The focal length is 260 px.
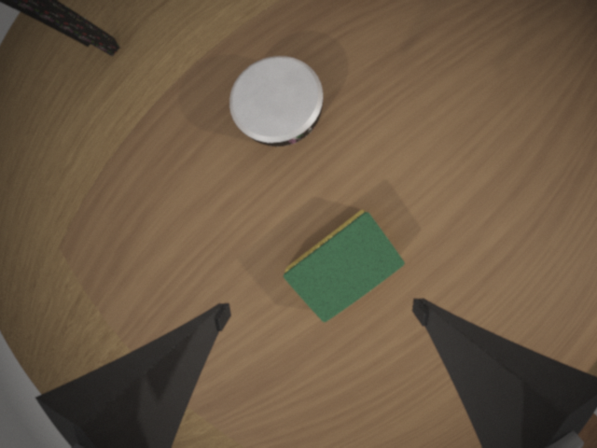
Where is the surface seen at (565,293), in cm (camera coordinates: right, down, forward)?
(41.8, 11.2, 24.5)

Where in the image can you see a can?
[277,101]

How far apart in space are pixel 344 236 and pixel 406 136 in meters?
0.121

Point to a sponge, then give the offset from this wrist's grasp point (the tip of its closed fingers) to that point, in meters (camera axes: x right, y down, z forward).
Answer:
[343,266], offset (0.031, -0.002, 0.116)

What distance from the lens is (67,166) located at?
126.1 cm

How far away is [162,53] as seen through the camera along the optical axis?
112.4cm

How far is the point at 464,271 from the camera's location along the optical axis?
0.832ft

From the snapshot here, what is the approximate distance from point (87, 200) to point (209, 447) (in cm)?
227.7

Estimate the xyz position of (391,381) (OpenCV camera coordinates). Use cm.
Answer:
(11.6, 20.4, 28.0)

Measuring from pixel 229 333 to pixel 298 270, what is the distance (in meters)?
0.127

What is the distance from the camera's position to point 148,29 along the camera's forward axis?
1.104 meters

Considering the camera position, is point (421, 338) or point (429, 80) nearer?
point (429, 80)

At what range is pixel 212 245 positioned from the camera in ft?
0.884

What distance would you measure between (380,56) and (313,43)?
72 mm

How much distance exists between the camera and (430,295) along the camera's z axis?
0.260 metres

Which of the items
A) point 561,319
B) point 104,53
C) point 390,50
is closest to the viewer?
point 390,50

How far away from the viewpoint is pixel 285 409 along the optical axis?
0.297 m

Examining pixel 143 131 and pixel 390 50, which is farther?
pixel 143 131

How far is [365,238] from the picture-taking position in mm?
231
